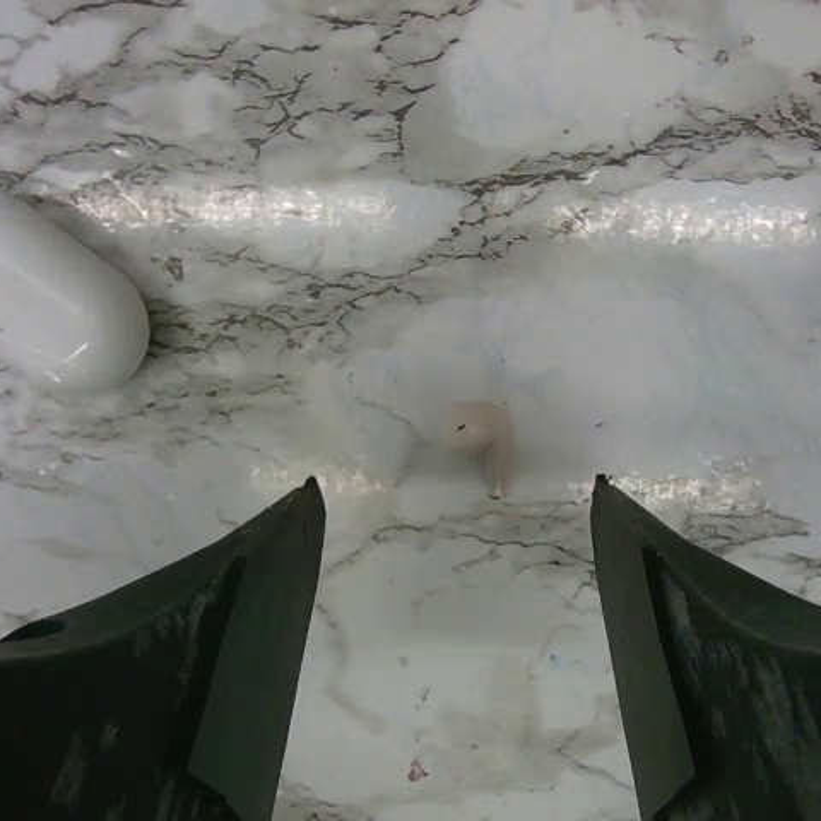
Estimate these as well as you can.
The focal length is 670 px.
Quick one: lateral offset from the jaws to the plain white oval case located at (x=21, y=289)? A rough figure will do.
0.11 m to the left
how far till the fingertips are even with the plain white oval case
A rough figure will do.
0.06 m
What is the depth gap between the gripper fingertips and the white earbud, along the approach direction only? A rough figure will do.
0.05 m
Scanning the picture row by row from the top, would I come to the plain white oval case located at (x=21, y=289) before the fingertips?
yes
